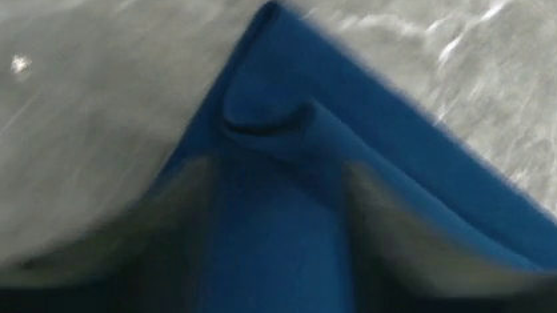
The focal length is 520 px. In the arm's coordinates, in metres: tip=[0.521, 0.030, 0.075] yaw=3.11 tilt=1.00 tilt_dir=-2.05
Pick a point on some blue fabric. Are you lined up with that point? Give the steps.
Blue fabric: pixel (293, 111)
Going straight down, the gripper lands at: (199, 151)
Error right in the image ~ 0.039 m
Error up in the image ~ 0.014 m
Image right, in the arm's axes = (cos(yaw), sin(yaw)) = (cos(3.11), sin(3.11)) = (-1.000, 0.032)
Image up, in the arm's axes = (-sin(yaw), cos(yaw)) = (-0.032, -1.000)
Move = error right * image right + error up * image up = 0.039 * (-1.000, 0.032) + 0.014 * (-0.032, -1.000) = (-0.039, -0.013) m
Target = tip + move = (0.521, 0.030) + (-0.039, -0.013) = (0.482, 0.017) m
Distance to move = sqrt((-0.039)**2 + (-0.013)**2) = 0.041 m
Lined up (within 0.02 m)? 0.041 >= 0.02, so no
